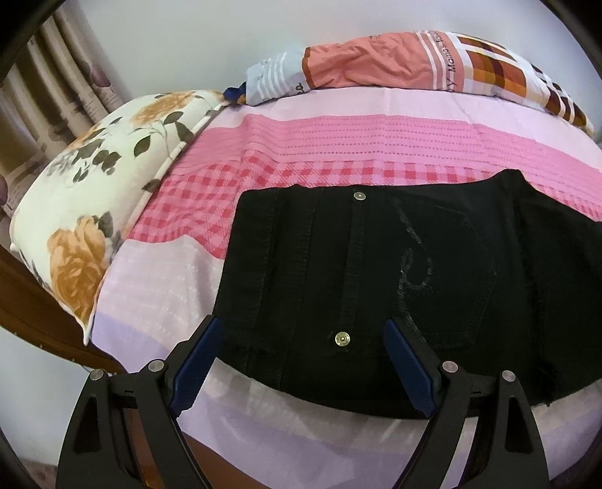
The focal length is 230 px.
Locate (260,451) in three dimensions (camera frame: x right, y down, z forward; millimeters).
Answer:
(-30, 144, 121)

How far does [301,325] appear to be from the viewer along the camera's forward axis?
0.500ft

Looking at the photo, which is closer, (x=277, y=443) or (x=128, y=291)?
(x=277, y=443)

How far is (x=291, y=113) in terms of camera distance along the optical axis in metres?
0.389

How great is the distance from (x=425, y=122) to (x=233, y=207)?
0.317 metres

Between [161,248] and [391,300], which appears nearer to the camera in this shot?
[391,300]

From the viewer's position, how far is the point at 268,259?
173 millimetres

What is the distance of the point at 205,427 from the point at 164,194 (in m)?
0.336

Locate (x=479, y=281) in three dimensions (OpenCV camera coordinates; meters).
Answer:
(0.138, 0.021, 0.140)

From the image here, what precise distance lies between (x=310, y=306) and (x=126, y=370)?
0.874 ft

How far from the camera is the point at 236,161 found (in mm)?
333

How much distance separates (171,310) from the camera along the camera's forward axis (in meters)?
0.211

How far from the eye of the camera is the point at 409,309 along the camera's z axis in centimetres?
14.6

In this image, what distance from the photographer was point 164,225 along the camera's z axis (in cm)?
30.7

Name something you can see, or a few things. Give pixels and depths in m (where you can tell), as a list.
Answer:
- rolled orange patterned quilt (414, 64)
- floral pillow (94, 196)
- striped pink bed cover (339, 151): 0.287 m

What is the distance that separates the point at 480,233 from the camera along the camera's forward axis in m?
0.154

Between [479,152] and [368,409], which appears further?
[479,152]

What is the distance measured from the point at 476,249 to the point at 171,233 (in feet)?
1.156
